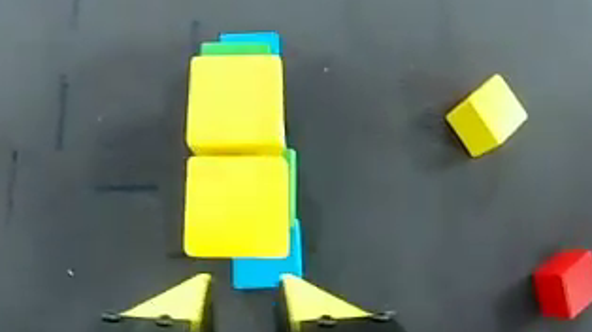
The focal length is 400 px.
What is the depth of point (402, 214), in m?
0.20
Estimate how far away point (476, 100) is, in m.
0.18
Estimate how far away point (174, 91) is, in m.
0.23
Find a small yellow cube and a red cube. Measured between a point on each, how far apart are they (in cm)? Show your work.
Small yellow cube: at (236, 91), depth ≈ 12.7 cm
Red cube: at (568, 280), depth ≈ 15.0 cm
Gap in the image plane ≈ 20.2 cm
Depth gap = 15.0 - 12.7 = 2.3 cm
Total distance = √(gap in the image plane² + depth gap²) = √(20.2² + 2.3²) = 20.3 cm
